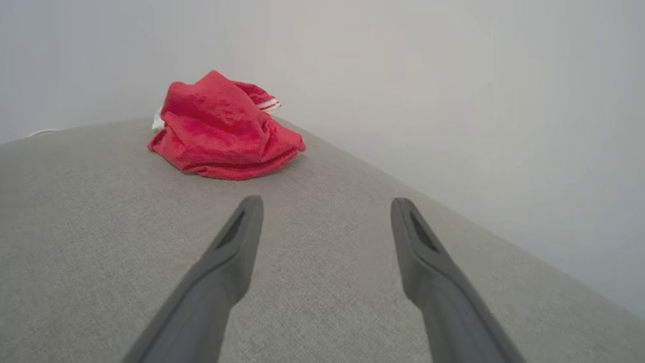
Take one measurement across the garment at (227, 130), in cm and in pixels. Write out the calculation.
Actual size ≈ 17.4 cm
Opposite edges: (162, 107), (295, 156)
Apparent size = sqrt((295 - 162)^2 + (156 - 107)^2) = 142 px
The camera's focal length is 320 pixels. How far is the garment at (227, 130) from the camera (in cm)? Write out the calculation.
Depth = focal length * actual size / apparent size = 320 * 17.4 / 142 = 39.2 cm
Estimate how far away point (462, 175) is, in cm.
58.5
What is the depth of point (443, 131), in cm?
59.0
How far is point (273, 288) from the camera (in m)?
0.264
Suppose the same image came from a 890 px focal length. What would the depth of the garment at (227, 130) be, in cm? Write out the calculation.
Depth = focal length * actual size / apparent size = 890 * 17.4 / 142 = 109.1 cm
